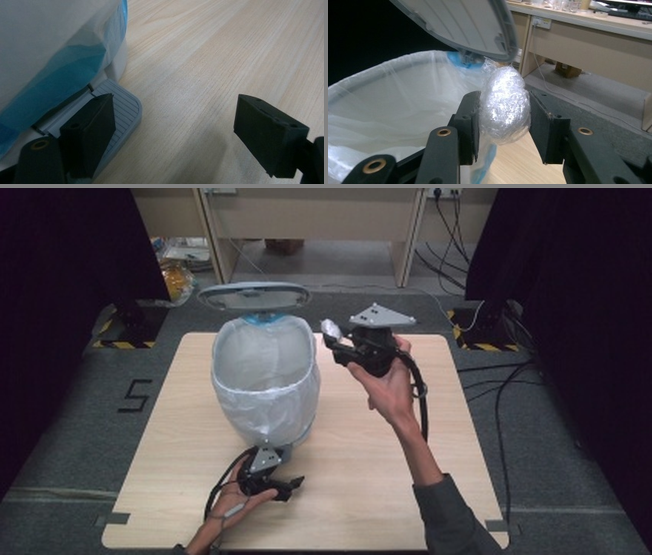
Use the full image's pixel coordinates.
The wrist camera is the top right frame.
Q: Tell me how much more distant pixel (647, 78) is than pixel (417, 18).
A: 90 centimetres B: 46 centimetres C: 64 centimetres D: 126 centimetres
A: A
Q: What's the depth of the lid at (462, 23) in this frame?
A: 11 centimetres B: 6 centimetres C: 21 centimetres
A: C
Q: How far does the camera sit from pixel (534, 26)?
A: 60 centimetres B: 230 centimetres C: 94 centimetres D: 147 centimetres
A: D
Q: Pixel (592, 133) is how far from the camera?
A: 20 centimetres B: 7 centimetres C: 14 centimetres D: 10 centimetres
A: B
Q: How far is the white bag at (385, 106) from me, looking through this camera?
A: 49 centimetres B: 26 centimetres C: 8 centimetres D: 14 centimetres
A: B
